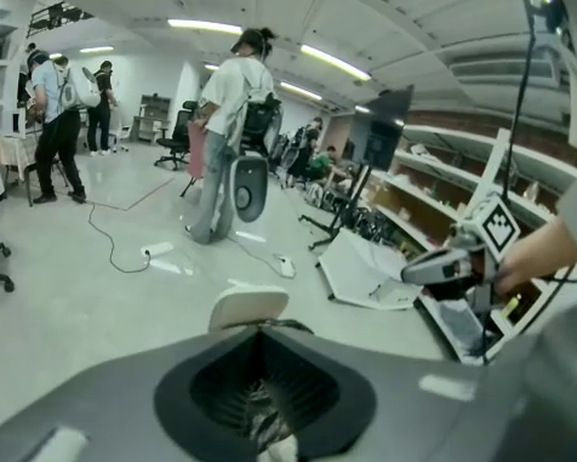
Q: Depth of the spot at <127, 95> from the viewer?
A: 3.0 metres.
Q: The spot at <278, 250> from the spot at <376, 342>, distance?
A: 1.1 metres.
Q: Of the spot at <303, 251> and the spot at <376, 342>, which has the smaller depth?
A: The spot at <376, 342>.
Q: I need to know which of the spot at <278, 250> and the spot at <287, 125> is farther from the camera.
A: The spot at <287, 125>.
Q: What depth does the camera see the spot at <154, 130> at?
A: 3.5 metres.
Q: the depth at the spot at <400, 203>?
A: 2.8 metres.
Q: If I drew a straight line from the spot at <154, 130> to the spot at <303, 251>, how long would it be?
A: 4.7 metres.
